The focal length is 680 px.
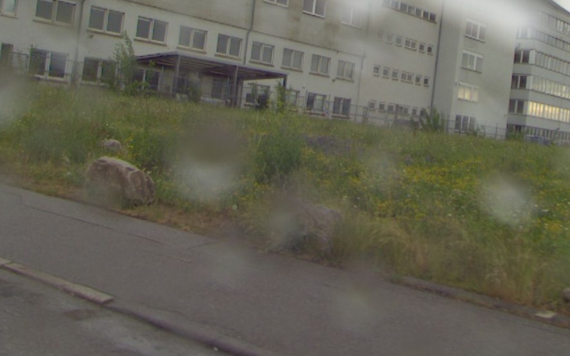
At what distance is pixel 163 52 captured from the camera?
4732 centimetres

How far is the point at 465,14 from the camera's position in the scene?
70071 millimetres

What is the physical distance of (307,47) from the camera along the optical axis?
57279 mm

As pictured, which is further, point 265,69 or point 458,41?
point 458,41

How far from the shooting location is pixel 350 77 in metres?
64.4

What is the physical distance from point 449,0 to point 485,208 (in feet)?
221

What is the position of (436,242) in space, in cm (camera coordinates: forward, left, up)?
(757, -168, -67)

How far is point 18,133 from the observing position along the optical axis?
42.2 feet

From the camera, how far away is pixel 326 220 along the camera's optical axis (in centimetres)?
718

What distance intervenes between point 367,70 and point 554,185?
50527 millimetres

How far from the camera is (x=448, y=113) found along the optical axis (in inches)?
2789

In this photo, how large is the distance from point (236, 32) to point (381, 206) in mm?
44343

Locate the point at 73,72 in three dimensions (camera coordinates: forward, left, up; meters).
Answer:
(42.87, 13.15, 6.40)

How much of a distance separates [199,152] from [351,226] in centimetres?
580

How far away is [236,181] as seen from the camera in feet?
31.8

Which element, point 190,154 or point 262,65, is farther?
point 262,65

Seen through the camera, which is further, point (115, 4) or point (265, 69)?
point (265, 69)

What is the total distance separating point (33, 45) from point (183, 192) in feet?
116

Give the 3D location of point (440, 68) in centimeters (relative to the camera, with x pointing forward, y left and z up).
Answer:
(7150, -1669, 1125)

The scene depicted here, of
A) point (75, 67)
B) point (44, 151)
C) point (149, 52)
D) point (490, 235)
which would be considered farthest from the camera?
point (149, 52)

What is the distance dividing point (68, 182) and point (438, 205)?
17.0 feet

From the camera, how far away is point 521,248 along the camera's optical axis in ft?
22.8

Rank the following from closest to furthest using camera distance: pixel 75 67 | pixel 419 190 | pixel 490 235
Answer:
pixel 490 235 < pixel 419 190 < pixel 75 67
